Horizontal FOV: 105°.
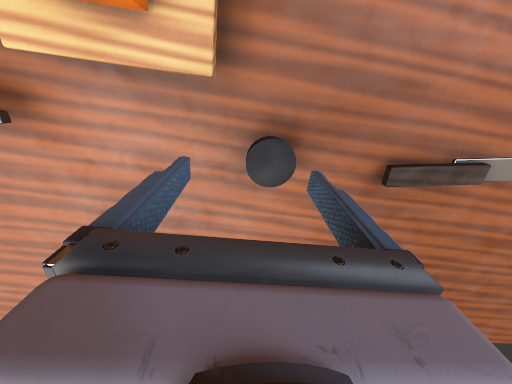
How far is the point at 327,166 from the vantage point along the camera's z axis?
0.263 metres

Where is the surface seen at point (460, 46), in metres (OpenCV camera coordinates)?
(0.216, -0.154, 0.208)

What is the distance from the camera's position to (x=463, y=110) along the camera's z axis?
23.7cm

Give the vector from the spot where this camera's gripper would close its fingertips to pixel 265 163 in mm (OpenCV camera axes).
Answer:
(15, -12, 3)

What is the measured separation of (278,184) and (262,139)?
0.053 metres

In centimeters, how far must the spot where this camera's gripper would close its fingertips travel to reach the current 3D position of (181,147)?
10.2

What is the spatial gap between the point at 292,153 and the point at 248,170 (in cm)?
5.1

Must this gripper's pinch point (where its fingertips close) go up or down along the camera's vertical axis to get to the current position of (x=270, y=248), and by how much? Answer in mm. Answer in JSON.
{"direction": "down", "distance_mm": 40}

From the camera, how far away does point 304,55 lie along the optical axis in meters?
0.206

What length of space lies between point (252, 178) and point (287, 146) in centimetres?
5.2

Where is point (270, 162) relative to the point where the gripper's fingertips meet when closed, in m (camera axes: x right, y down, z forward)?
(0.021, -0.013, 0.002)

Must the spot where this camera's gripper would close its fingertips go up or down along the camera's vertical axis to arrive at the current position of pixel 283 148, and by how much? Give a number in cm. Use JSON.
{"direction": "up", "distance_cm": 2.7}

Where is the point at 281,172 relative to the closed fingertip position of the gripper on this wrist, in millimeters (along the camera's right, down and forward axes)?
(33, -3, 8)

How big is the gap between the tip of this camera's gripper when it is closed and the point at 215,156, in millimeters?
70

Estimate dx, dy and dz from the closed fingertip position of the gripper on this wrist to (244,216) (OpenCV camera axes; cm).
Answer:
(-1.2, 5.5, 8.7)

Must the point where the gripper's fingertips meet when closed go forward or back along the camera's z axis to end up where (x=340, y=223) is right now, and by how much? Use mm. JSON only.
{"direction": "back", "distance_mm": 67}

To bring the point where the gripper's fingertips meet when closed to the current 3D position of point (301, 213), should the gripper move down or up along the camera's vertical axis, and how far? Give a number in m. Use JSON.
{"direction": "down", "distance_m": 0.051}

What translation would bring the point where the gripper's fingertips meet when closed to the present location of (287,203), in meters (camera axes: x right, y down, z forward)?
(0.051, 0.035, 0.079)

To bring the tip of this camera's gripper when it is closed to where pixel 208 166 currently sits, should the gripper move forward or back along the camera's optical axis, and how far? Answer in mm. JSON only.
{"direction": "forward", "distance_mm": 50}

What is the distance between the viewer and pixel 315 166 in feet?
0.861
